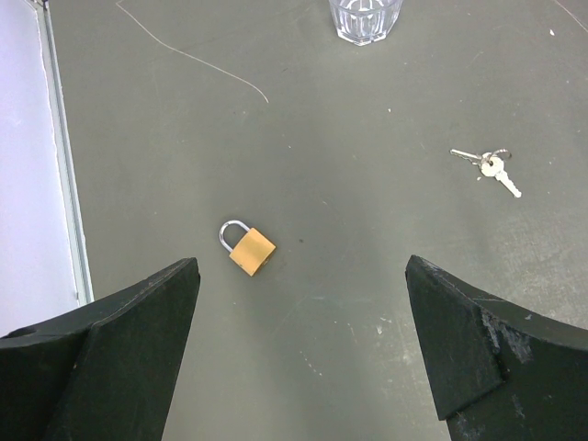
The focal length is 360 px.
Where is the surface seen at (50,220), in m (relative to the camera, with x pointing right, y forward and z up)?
(-0.290, 0.415, 0.001)

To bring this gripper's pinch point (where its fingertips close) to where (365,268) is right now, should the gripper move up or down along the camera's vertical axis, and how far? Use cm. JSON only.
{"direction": "down", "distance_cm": 2.5}

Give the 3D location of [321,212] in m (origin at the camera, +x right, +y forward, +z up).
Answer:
(0.022, 0.350, 0.008)

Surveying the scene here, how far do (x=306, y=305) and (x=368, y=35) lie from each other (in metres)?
0.272

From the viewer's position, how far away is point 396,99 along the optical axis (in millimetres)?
355

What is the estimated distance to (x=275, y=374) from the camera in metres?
0.333

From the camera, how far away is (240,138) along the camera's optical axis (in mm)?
376

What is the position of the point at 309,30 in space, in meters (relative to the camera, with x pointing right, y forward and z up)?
(0.011, 0.382, 0.204)

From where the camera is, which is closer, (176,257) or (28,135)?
(176,257)

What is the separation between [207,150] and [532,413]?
36.1 cm

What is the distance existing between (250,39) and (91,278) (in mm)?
311

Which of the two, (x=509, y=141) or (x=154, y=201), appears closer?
(x=509, y=141)

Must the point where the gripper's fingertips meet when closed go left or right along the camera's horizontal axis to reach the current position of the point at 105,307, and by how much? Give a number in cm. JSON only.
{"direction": "left", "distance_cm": 5.1}

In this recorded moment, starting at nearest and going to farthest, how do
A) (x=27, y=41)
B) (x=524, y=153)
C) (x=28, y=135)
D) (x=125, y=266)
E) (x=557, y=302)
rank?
1. (x=557, y=302)
2. (x=524, y=153)
3. (x=125, y=266)
4. (x=28, y=135)
5. (x=27, y=41)

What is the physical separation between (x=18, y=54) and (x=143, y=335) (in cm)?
52.1

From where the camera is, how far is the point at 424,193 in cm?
33.6

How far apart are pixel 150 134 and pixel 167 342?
33.3 cm

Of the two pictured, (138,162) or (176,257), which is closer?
(176,257)

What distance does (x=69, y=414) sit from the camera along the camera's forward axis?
0.069m

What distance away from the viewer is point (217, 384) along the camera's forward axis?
341 mm

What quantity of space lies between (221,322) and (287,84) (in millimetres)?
252

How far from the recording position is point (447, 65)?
13.84 inches

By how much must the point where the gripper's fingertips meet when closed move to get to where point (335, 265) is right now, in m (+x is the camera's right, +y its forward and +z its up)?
(0.034, 0.190, -0.022)

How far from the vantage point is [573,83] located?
330 mm

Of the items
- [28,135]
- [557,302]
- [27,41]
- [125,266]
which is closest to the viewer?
[557,302]

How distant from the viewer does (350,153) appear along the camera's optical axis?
35.4 cm

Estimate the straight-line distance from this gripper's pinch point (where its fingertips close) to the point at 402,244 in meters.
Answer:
0.207
